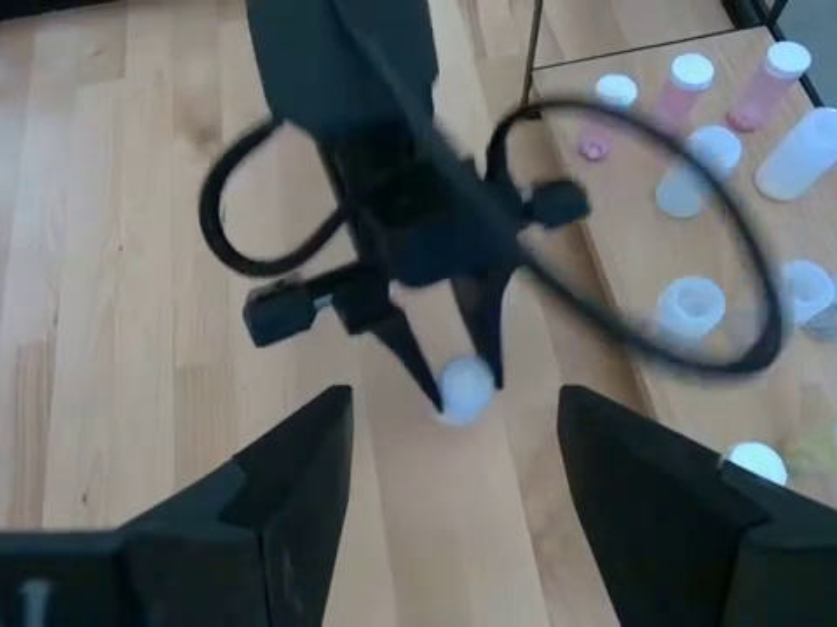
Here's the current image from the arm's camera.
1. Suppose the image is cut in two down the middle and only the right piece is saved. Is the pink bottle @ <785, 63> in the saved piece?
yes
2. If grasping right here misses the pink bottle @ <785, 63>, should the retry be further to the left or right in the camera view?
right
